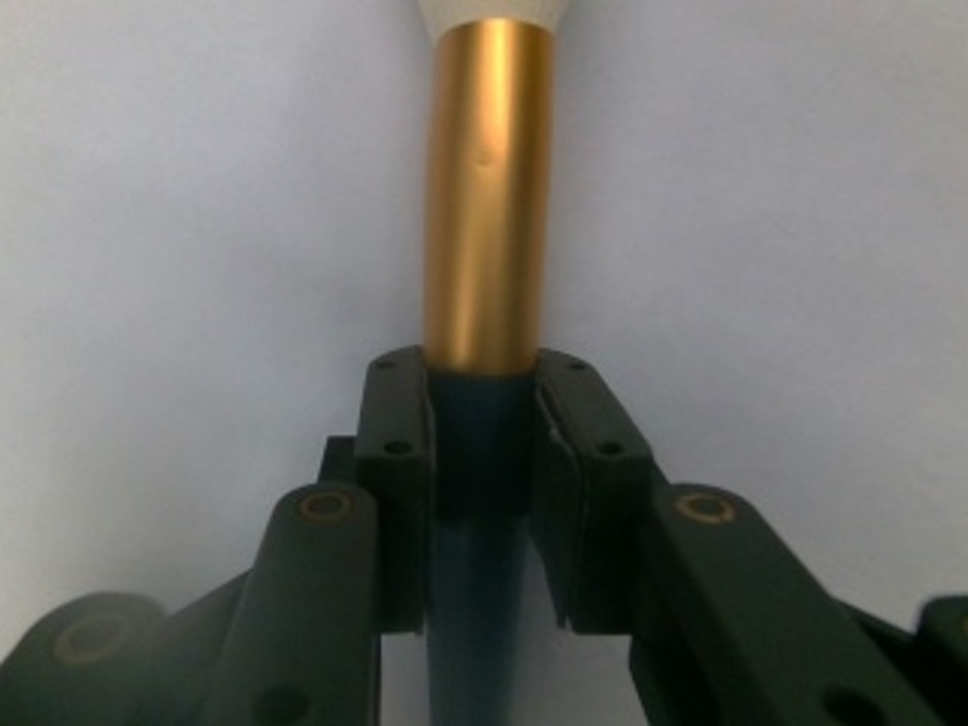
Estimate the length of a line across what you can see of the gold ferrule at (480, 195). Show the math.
True size ~ 1.4 cm
Endpoints: (426, 194), (544, 198)
Size in the image = sqrt((544 - 426)**2 + (198 - 194)**2) = 118 px
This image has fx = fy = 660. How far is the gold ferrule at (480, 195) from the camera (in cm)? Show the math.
Depth = focal length * true size / size in the image = 660 * 1.4 / 118 = 7.8 cm
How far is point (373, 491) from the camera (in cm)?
6.8
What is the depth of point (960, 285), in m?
0.103
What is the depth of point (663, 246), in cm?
10.5
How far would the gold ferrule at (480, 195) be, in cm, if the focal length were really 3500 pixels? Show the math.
Depth = focal length * true size / size in the image = 3500 * 1.4 / 118 = 41.5 cm
